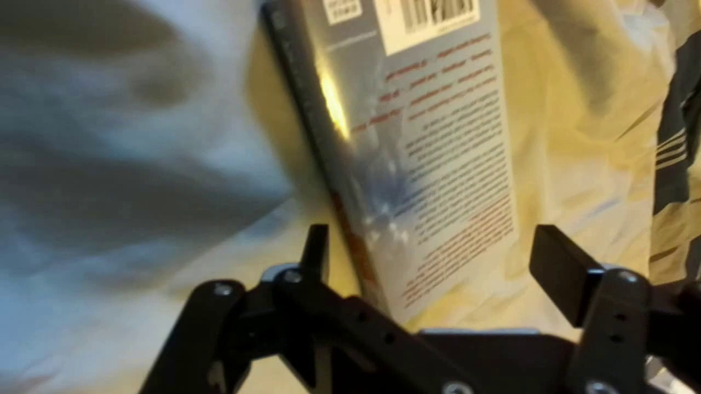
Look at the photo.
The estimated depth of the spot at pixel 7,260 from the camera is 5.3 inches.
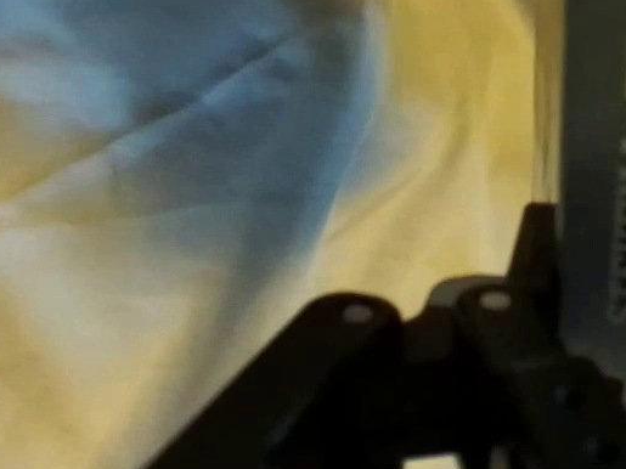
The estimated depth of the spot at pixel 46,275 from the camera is 10.8 inches.
